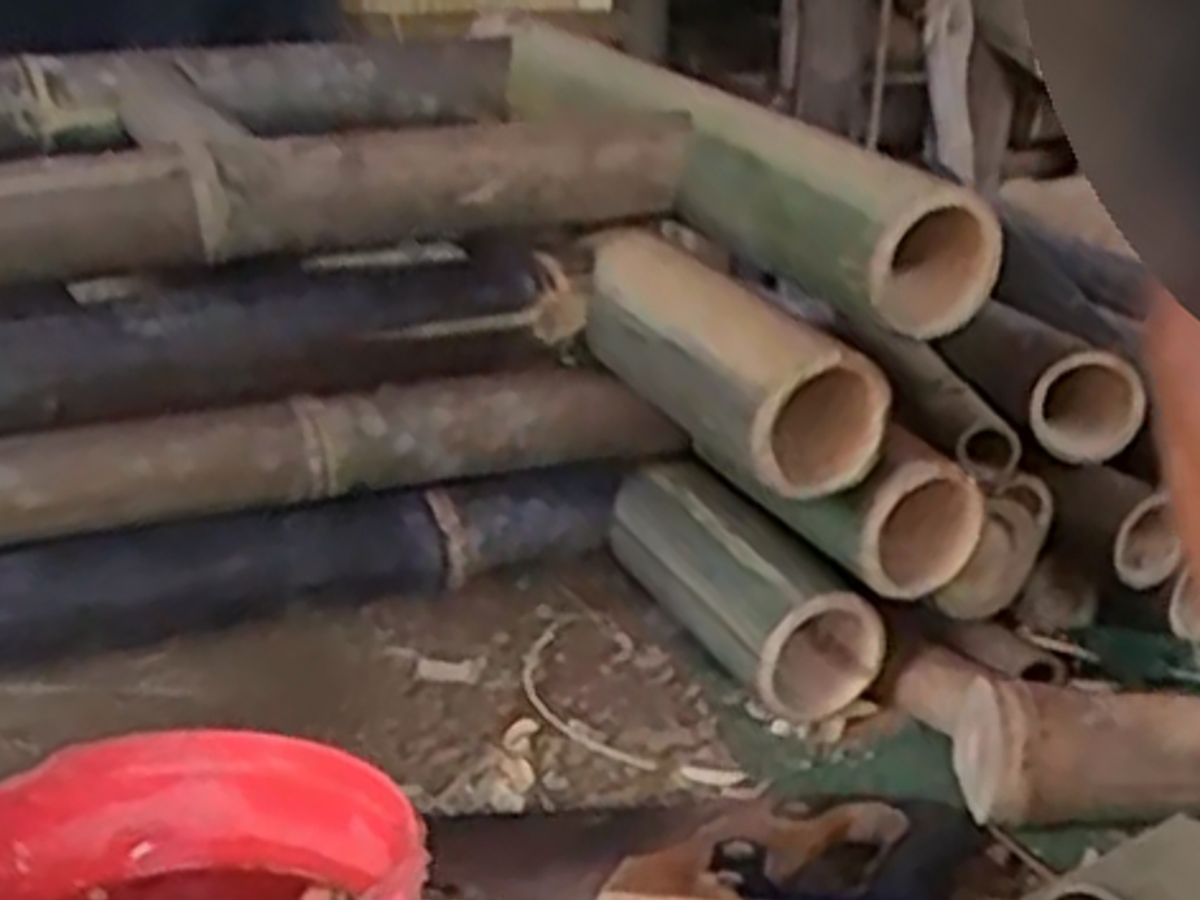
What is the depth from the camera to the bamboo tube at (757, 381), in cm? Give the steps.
Edge pixels: (592, 290), (878, 457)
Real size across the view ≈ 17.3 cm
Size in pixels = √((878 − 592)² + (457 − 290)²) = 331 px
Focal length ≈ 1620 px
Depth = focal length × real size / size in pixels = 1620 × 17.3 / 331 = 84.7 cm
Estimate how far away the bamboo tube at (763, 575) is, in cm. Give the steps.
Edge pixels: (626, 476), (859, 697)
Real size across the view ≈ 18.0 cm
Size in pixels = √((859 − 626)² + (697 − 476)²) = 321 px
Depth = focal length × real size / size in pixels = 1620 × 18.0 / 321 = 90.8 cm
